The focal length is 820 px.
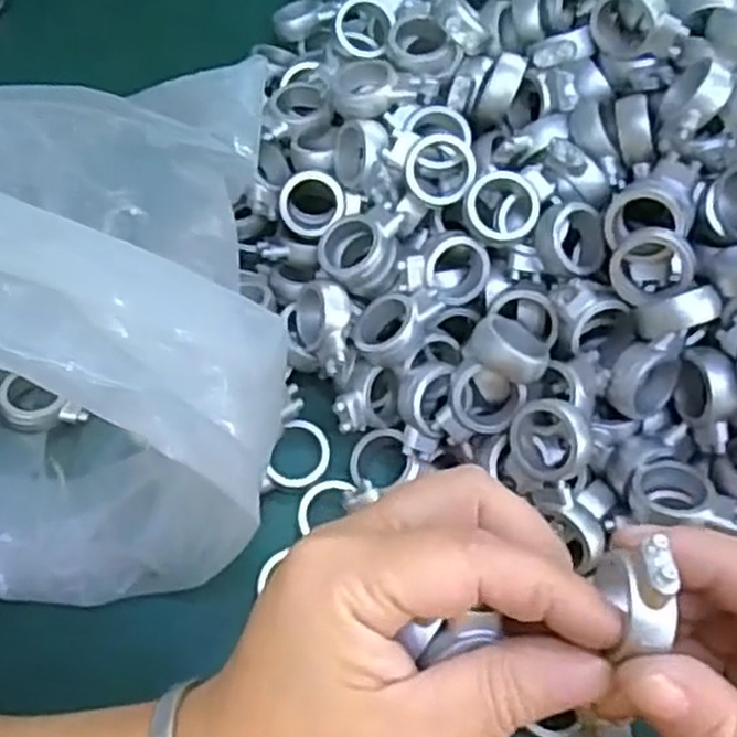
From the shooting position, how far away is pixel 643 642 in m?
0.20

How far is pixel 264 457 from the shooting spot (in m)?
0.23

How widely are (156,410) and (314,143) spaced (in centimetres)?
17.0

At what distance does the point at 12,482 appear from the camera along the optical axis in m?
0.28

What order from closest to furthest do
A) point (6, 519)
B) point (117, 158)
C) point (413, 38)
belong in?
point (117, 158) → point (6, 519) → point (413, 38)

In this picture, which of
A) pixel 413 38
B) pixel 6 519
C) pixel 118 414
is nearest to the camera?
pixel 118 414

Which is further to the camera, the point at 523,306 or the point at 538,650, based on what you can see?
the point at 523,306

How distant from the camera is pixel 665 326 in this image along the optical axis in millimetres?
270

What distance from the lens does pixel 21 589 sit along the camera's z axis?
0.879 ft

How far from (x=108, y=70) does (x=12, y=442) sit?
174 mm

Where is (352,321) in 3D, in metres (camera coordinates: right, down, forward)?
(-0.006, -0.017, 0.296)

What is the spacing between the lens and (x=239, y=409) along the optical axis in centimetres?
21.6

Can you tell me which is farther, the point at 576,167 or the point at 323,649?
the point at 576,167

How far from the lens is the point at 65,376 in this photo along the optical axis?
18.0 centimetres

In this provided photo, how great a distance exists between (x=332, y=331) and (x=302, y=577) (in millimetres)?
106

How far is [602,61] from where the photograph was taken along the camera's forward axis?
305mm

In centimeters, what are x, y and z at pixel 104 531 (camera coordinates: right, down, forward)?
(-9.0, 5.5, 28.1)

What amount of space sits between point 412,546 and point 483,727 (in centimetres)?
4.4

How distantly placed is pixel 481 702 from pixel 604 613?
35 mm

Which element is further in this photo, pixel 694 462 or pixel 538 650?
pixel 694 462

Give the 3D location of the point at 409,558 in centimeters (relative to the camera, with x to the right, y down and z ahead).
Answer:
(0.9, 4.4, 19.8)

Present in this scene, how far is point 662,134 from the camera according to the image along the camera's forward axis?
28.0 cm

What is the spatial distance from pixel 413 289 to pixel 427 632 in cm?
12.2
